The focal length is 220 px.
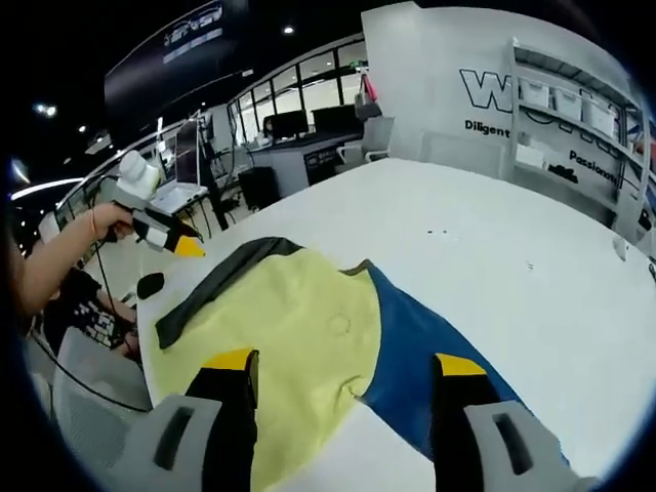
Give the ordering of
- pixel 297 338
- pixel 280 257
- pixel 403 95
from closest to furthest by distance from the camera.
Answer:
pixel 297 338 < pixel 280 257 < pixel 403 95

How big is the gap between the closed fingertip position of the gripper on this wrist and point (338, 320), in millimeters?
152

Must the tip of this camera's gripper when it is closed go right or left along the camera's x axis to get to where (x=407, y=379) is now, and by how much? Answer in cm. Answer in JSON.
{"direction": "right", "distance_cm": 6.2}

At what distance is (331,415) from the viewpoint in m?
0.179

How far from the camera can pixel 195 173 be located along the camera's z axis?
497 millimetres

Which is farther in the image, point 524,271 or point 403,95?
point 403,95

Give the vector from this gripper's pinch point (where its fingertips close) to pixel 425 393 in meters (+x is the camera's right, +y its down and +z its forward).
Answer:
(0.079, 0.088, 0.052)

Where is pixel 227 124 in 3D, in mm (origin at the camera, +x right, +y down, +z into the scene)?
(-3100, -3644, 4594)

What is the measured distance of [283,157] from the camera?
2117mm

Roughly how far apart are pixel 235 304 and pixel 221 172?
4.521 metres

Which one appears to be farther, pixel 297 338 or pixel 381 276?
pixel 381 276

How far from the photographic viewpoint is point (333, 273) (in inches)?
13.05

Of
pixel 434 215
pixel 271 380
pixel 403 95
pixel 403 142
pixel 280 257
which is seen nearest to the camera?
pixel 271 380

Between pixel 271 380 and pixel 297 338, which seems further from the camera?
pixel 297 338

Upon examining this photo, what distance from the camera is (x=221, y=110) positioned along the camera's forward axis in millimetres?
4307

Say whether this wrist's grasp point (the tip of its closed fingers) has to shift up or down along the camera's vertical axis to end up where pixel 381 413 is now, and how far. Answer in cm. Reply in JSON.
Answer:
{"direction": "down", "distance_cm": 10.4}

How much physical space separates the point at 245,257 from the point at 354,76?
12.168 feet

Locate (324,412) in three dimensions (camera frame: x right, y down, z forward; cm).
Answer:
(-1.5, 16.3, 18.2)

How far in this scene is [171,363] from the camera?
0.230 meters

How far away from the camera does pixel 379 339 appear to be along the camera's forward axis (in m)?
0.243

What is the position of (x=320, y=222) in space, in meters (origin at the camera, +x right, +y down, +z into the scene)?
(-0.045, -0.079, 0.515)

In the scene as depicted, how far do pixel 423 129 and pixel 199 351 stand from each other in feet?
8.998

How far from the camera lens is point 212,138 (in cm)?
239.2

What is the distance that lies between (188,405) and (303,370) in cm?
19.1

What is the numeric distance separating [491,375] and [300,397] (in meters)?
0.217

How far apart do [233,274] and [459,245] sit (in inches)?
17.08

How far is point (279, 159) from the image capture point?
217.1 cm
